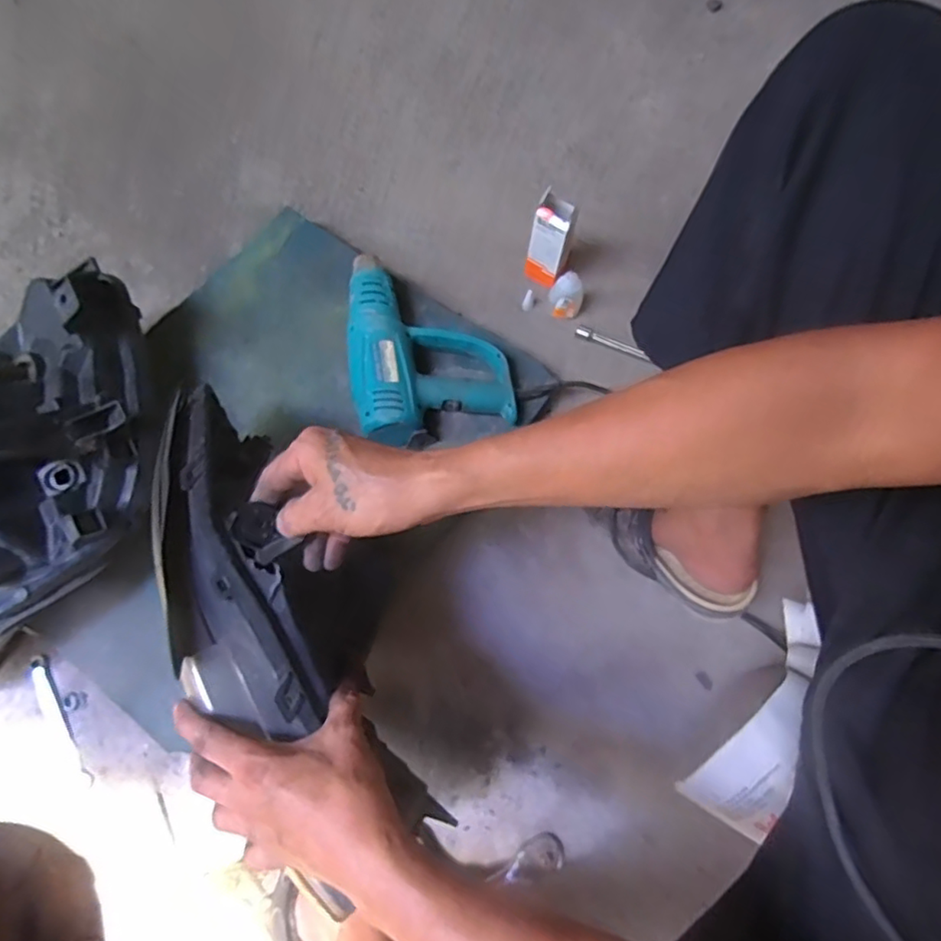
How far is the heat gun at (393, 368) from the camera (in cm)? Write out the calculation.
Edge pixels: (374, 258), (374, 441)
Real size ≈ 22.0 cm
Size in pixels = 441 - 258 = 183 px
Focal length ≈ 600 px
Depth = focal length * real size / size in pixels = 600 * 22.0 / 183 = 72.1 cm
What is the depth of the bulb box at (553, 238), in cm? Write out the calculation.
Edge pixels: (559, 198), (540, 285)
Real size ≈ 11.7 cm
Size in pixels = sqrt((559 - 540)^2 + (285 - 198)^2) = 89 px
Depth = focal length * real size / size in pixels = 600 * 11.7 / 89 = 78.9 cm
